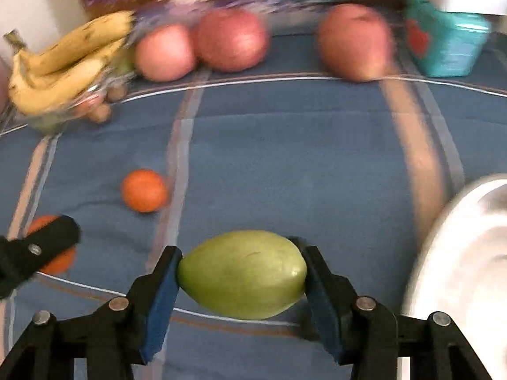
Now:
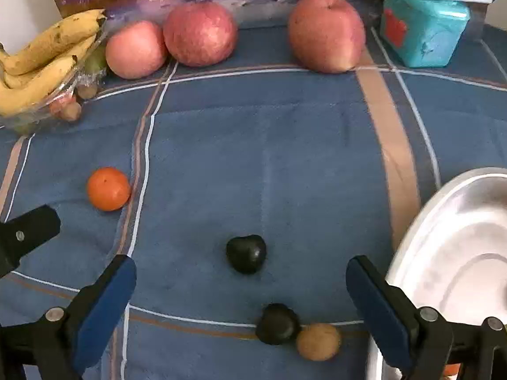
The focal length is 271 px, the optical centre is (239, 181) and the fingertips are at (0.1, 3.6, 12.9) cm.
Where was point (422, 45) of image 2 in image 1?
[443, 55]
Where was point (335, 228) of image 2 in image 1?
[366, 230]
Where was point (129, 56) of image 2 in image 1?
[160, 59]
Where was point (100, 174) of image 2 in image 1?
[136, 175]
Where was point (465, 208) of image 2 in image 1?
[483, 213]
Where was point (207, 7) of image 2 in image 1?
[240, 14]
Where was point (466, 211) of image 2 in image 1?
[484, 215]
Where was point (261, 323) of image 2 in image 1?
[303, 322]
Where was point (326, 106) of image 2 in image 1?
[356, 114]
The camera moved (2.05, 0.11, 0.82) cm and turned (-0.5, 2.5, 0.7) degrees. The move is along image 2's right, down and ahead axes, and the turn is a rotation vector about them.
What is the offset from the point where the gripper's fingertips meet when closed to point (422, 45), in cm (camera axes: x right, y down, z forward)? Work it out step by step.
Match in image 1: (443, 55)
Lens distortion: too large to triangulate
Estimated depth ≈ 20.2 cm
Right of the camera ≈ 18.5 cm
Down from the camera ≈ -13.9 cm
Offset = (right, down, depth) − fingertips = (18.5, -13.9, 20.2) − (0.1, 3.6, 12.9) = (18.4, -17.5, 7.3) cm
Is that point where the fingertips would close? no
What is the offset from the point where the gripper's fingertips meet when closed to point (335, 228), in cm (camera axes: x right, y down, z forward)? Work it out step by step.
Match in image 1: (366, 230)
Lens distortion: too large to triangulate
Estimated depth ≈ 17.5 cm
Right of the camera ≈ 6.5 cm
Down from the camera ≈ 3.2 cm
Offset = (right, down, depth) − fingertips = (6.5, 3.2, 17.5) − (0.1, 3.6, 12.9) = (6.4, -0.4, 4.6) cm
Is that point where the fingertips would close? no
